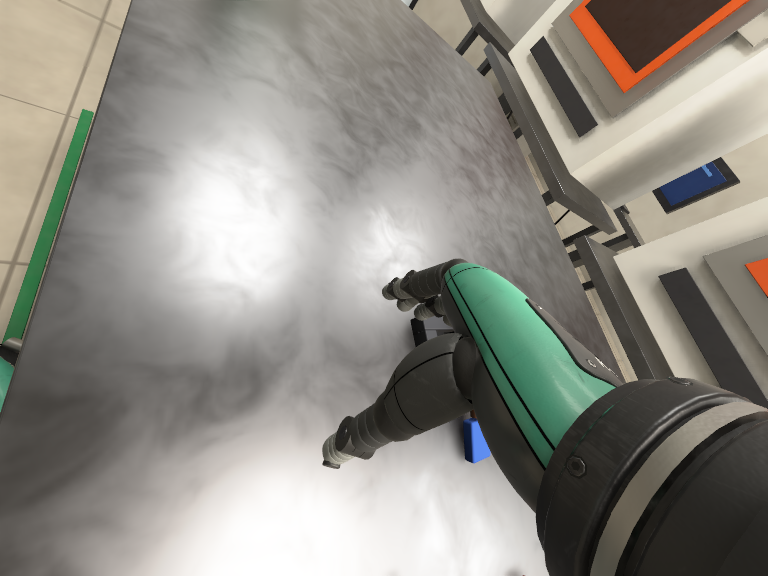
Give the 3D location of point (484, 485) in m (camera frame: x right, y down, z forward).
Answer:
(0.119, 0.234, 0.322)

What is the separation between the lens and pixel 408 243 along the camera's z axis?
414mm

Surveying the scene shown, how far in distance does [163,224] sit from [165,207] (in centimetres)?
1.8

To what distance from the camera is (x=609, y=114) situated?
4.101 feet

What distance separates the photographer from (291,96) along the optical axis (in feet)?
1.27

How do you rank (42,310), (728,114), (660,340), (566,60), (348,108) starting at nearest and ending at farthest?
(42,310), (348,108), (660,340), (728,114), (566,60)

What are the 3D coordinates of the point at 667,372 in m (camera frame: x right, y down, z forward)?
(1.191, 0.355, 1.140)

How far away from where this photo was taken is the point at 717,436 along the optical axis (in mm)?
46

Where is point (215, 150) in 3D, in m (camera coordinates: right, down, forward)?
(-0.177, -0.145, 0.286)

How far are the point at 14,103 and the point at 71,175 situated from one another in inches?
11.76

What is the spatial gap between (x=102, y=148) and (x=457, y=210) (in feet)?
1.64

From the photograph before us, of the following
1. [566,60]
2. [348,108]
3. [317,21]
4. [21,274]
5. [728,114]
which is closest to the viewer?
[348,108]

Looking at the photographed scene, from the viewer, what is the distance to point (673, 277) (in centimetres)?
102.9

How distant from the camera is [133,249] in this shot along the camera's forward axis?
0.21 metres

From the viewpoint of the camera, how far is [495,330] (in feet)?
0.29

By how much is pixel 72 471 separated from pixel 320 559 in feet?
0.56

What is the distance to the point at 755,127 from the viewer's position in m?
1.26

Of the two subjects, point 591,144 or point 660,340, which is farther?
point 591,144

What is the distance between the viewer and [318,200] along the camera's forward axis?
0.34m

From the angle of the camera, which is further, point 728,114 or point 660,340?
point 728,114

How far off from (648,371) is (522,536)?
1.08 m

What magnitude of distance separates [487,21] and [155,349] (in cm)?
288.9
